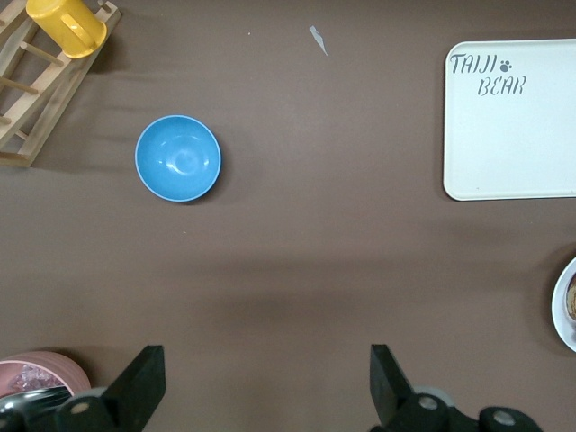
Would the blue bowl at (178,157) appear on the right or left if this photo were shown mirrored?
right
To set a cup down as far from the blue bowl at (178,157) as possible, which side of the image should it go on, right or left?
right
